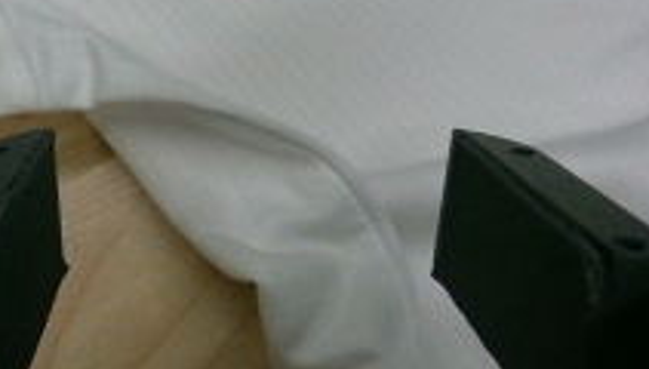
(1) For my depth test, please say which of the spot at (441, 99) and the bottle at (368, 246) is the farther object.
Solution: no bottle visible
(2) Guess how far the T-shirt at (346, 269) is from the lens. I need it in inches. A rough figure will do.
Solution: around 5 in
